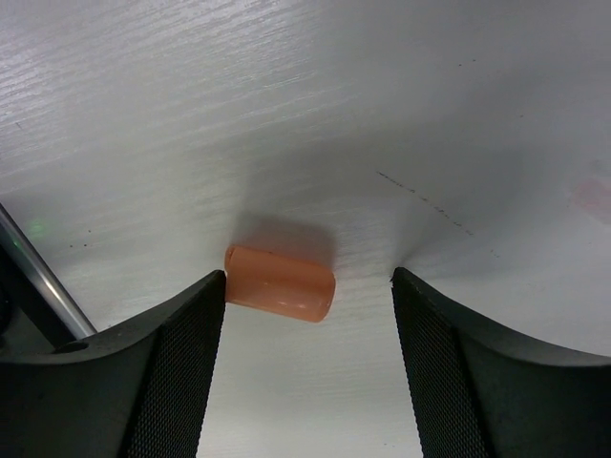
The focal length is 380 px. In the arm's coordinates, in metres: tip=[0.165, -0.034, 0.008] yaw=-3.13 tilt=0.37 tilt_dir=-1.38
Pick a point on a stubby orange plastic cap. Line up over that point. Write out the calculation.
Stubby orange plastic cap: pixel (268, 281)
Spot straight below the gripper: (306, 277)
Offset right in the image ~ -0.014 m
Offset up in the image ~ 0.002 m
Image right, in the arm's axes = (cos(yaw), sin(yaw)) = (cos(-3.13), sin(-3.13)) = (-1.000, -0.012)
Image up, in the arm's axes = (-sin(yaw), cos(yaw)) = (0.012, -1.000)
Move = offset right * image right + offset up * image up = -0.014 * (-1.000, -0.012) + 0.002 * (0.012, -1.000) = (0.014, -0.002) m
Goal = tip + move = (0.165, -0.034) + (0.014, -0.002) = (0.179, -0.036) m
Distance to move = sqrt(0.014**2 + (-0.002)**2) = 0.014 m
Lined up already (within 0.02 m)? 0.014 < 0.02, so yes
